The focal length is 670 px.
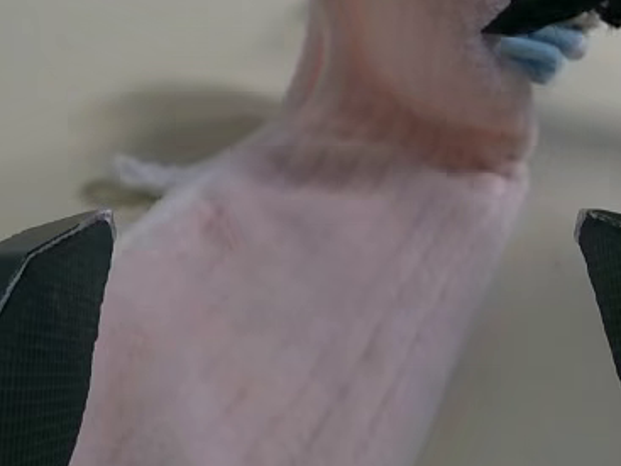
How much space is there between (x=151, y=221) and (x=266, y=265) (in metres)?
0.04

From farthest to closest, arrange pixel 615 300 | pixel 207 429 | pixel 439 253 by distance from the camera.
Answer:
pixel 439 253
pixel 207 429
pixel 615 300

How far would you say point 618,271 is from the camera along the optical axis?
9.3 cm

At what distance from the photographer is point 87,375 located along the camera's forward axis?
0.301 feet

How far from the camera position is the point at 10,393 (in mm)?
68

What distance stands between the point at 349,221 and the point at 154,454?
120 mm

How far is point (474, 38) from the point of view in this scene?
0.838 ft

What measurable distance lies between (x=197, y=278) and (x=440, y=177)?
12.4cm

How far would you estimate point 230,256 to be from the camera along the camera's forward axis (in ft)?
0.76

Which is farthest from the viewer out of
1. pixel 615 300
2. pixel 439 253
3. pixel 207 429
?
pixel 439 253

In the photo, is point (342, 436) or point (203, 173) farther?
point (203, 173)

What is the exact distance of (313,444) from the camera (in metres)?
0.18

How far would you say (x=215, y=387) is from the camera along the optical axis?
0.630ft

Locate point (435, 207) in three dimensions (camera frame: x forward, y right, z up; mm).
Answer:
(277, 51, 11)

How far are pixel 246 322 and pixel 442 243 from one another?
0.300ft

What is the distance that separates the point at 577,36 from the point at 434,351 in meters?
0.18

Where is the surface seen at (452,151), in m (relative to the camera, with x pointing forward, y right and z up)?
(0.294, 0.062, 0.036)

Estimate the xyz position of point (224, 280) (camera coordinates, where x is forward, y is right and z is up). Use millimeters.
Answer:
(223, -29, -16)

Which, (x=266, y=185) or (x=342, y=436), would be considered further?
(x=266, y=185)

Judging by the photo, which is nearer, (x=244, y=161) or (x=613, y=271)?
(x=613, y=271)

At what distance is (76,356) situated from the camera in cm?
8.7

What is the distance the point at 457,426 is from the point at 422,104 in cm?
13.9

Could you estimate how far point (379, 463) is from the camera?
18.5 centimetres
